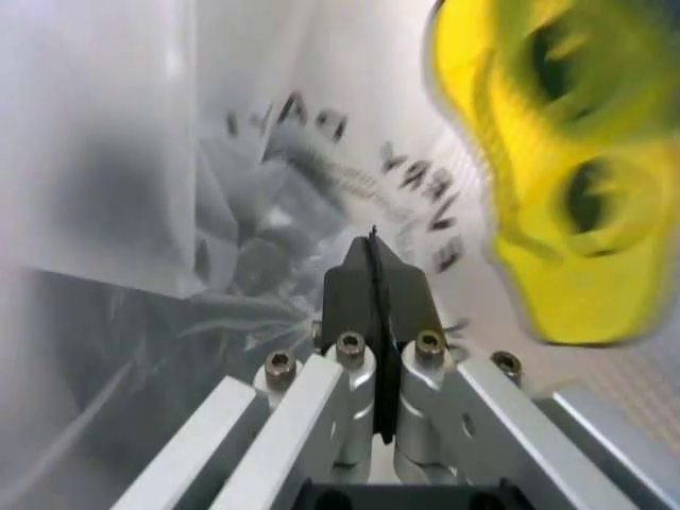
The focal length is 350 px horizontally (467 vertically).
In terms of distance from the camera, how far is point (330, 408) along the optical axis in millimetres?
74

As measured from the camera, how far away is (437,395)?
83 millimetres

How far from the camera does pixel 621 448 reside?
0.202ft

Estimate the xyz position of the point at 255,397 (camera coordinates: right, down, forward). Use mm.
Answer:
(-18, 23, 74)

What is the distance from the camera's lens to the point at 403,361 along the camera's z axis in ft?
0.293

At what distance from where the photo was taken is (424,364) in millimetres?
88

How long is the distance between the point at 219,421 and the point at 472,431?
5.2cm

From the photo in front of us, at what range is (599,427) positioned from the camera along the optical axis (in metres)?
0.065

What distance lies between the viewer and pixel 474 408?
71 mm

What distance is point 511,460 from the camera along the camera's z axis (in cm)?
6.3

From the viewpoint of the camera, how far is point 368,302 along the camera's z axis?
10.8 cm

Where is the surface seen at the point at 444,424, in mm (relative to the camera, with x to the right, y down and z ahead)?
(25, 30, 82)

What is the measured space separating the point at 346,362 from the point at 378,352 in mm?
13

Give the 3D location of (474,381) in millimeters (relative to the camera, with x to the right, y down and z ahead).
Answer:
(28, 20, 71)

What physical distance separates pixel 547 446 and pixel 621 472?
14mm

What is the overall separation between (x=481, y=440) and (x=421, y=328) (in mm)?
32
